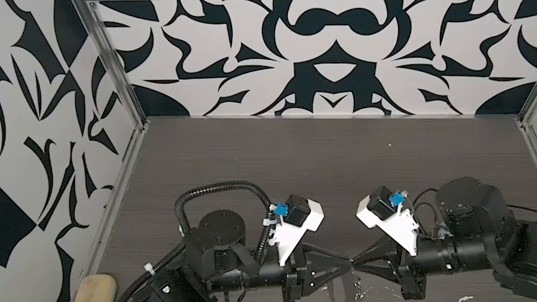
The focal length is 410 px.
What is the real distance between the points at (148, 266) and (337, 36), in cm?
76.0
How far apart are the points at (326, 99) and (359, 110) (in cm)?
11.0
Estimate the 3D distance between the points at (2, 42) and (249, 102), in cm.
60.9
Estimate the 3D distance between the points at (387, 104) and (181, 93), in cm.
61.9
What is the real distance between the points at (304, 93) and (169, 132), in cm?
41.8
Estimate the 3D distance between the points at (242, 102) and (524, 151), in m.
0.846
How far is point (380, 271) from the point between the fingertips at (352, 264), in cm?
4.3
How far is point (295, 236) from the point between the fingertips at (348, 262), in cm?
11.1
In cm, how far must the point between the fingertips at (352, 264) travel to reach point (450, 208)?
19.4
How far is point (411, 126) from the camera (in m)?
1.256
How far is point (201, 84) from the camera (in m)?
1.173
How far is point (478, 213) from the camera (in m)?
0.456
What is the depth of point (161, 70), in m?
1.147
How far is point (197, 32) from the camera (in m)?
1.058
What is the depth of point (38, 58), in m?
0.834
